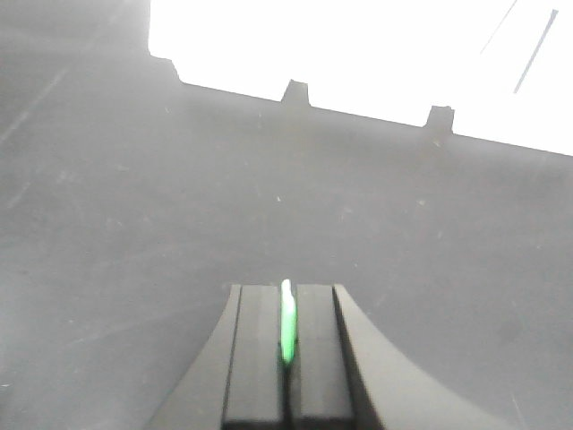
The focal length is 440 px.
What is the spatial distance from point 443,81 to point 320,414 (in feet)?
1.393

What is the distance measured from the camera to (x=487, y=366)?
1.109ft

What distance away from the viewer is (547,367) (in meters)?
0.336

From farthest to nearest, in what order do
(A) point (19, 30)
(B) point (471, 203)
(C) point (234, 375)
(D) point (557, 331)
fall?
(A) point (19, 30), (B) point (471, 203), (D) point (557, 331), (C) point (234, 375)

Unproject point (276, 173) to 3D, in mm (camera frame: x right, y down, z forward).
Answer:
(-9, -29, 455)

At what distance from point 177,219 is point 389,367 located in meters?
0.363

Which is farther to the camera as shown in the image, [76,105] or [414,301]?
[76,105]

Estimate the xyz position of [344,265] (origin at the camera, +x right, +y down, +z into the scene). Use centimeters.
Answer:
(5.2, 5.7, 39.1)

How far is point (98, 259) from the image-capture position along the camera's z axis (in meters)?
0.401

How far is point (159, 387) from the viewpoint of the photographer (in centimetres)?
33.5

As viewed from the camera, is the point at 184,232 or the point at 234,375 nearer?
the point at 234,375

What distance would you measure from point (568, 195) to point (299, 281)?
10.83 inches

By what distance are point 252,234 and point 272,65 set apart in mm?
178

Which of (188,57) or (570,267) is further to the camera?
(188,57)

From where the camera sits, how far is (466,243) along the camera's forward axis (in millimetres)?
402

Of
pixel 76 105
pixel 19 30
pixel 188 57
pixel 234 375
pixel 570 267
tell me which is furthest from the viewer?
pixel 19 30

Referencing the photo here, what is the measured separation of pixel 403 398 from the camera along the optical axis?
7.4cm

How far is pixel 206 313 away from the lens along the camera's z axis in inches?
14.49

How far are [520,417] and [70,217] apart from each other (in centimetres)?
41.3

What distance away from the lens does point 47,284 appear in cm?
38.7

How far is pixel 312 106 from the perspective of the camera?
0.513m

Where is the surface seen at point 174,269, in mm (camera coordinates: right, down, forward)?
(-98, 60, 393)

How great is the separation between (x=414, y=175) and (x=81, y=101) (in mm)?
391
